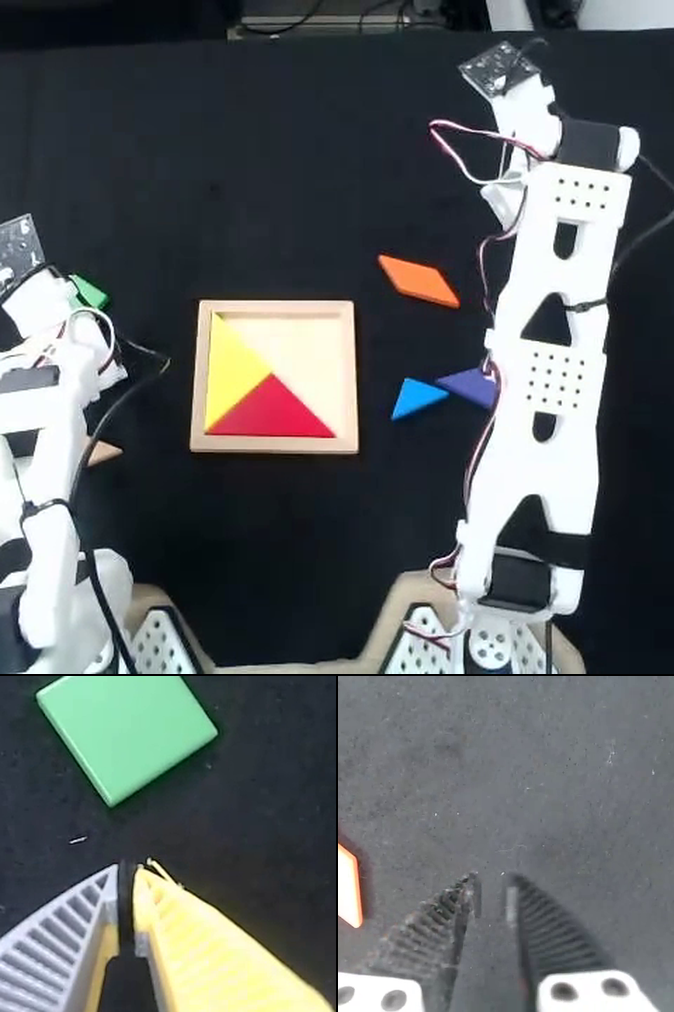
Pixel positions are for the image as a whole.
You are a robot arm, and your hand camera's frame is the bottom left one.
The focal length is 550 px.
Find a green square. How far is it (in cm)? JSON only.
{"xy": [127, 717], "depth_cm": 14.4}
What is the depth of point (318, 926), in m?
0.152
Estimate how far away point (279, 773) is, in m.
0.155
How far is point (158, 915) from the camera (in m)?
0.115
